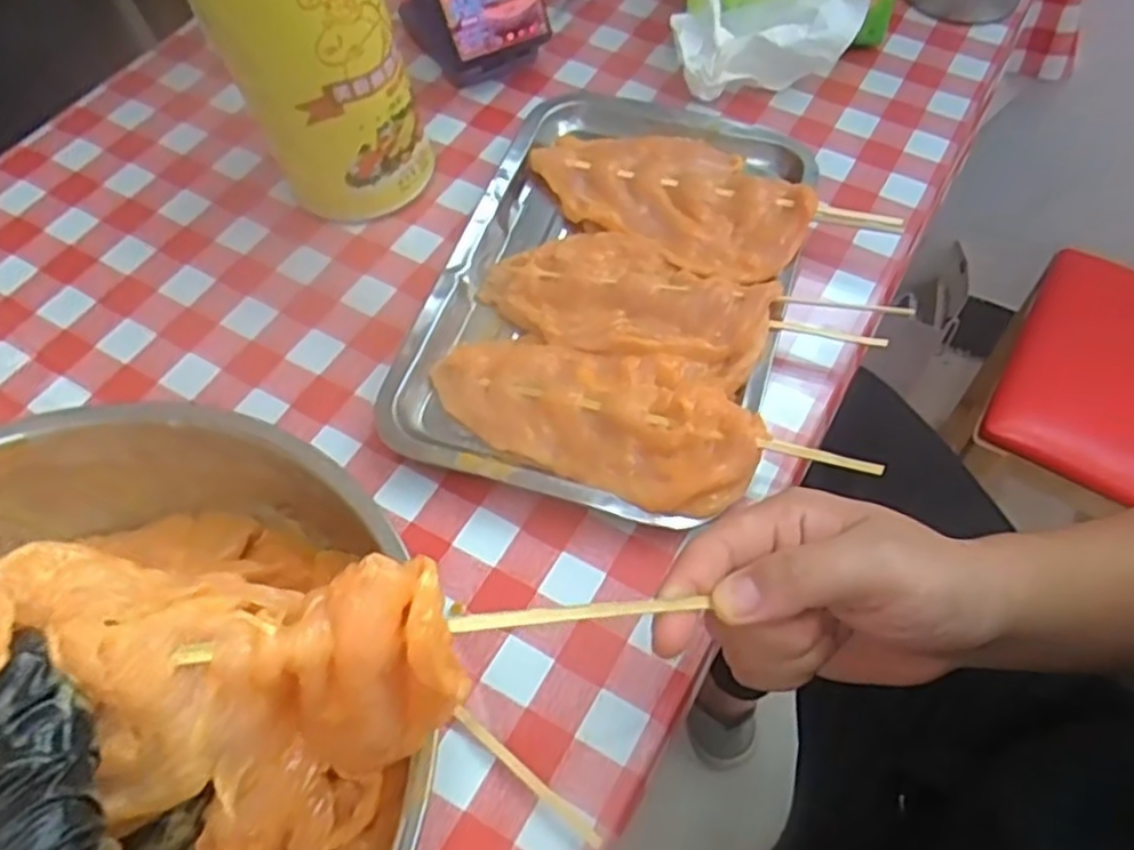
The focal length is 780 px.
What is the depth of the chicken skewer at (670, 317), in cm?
45.8
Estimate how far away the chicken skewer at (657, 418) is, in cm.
41.9
